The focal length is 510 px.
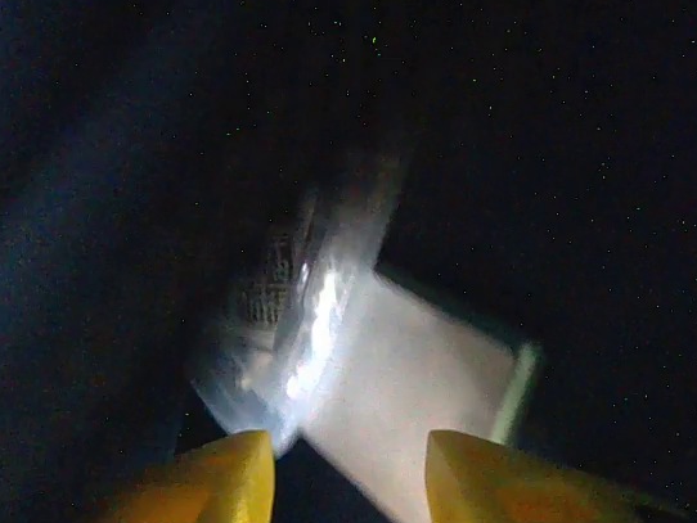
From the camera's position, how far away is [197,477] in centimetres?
7.2

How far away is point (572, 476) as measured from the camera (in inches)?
2.77

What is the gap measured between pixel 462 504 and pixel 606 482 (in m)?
0.020

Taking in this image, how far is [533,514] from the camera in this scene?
0.071 metres

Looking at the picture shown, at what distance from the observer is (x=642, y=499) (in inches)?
2.59

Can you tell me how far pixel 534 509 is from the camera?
0.234 ft

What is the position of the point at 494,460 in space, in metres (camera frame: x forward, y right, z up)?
(0.076, 0.022, -0.030)

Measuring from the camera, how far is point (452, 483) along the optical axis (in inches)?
3.01

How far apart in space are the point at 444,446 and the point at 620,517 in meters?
0.028

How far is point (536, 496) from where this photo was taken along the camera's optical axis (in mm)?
71

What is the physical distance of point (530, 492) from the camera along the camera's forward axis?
0.232ft

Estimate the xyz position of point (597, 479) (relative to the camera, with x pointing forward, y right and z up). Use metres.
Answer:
(0.070, 0.035, -0.030)

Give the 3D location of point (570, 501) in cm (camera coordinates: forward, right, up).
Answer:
(6.9, 3.1, -3.3)

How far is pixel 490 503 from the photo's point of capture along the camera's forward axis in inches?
2.53

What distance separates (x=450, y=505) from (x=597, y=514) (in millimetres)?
23
